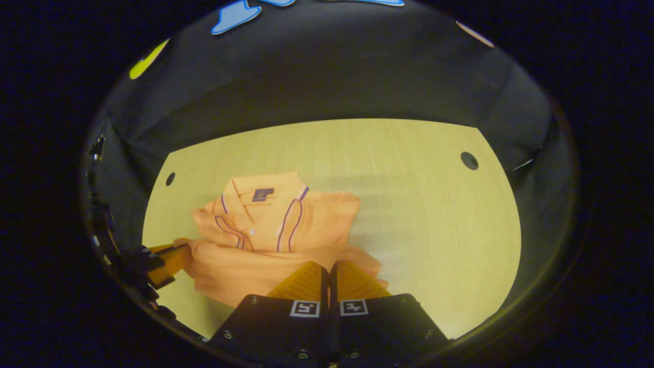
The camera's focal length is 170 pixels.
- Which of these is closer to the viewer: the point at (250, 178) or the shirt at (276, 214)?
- The shirt at (276, 214).
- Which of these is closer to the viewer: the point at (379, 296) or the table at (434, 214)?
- The point at (379, 296).
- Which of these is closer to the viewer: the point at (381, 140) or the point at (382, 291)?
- The point at (382, 291).
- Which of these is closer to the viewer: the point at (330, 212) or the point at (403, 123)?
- The point at (330, 212).
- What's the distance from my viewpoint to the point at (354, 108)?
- About 13.4 inches.
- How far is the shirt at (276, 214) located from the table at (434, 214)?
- About 11.0 inches.
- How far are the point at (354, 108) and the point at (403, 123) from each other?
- About 5.4 inches.
